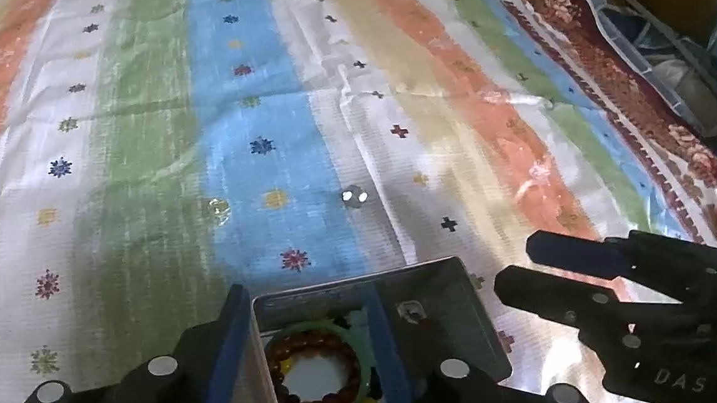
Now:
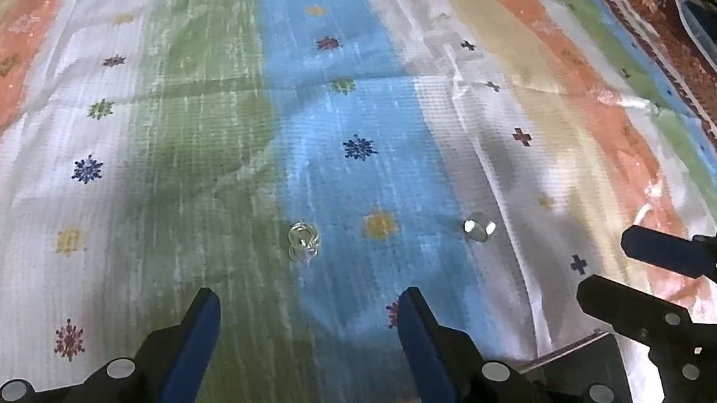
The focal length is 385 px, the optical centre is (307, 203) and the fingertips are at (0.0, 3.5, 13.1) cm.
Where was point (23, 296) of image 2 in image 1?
[10, 259]
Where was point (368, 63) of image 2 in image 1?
[273, 83]
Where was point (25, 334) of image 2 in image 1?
[10, 287]
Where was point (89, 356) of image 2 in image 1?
[63, 294]
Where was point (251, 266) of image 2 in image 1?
[180, 230]
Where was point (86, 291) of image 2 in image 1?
[60, 248]
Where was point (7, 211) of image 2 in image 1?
out of view
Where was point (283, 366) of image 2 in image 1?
[202, 295]
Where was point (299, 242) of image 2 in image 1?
[215, 212]
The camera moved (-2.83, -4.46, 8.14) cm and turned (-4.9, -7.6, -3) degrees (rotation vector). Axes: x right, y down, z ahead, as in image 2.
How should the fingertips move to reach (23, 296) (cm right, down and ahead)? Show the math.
Same point in image 1: (10, 259)
Lens distortion: too large to triangulate
Depth by eye ≈ 17.9 cm
Right of the camera ≈ -17.1 cm
Down from the camera ≈ 5.6 cm
Offset = (right, down, depth) - fingertips = (-17.1, 5.6, 17.9) - (0.0, 3.5, 13.1) = (-17.1, 2.1, 4.8) cm
Between the fingers? no
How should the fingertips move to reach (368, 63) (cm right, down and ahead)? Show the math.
Same point in image 1: (273, 83)
Lens distortion: too large to triangulate
Depth by eye ≈ 30.7 cm
Right of the camera ≈ 5.1 cm
Down from the camera ≈ -11.8 cm
Offset = (right, down, depth) - fingertips = (5.1, -11.8, 30.7) - (0.0, 3.5, 13.1) = (5.1, -15.3, 17.6) cm
Between the fingers? no
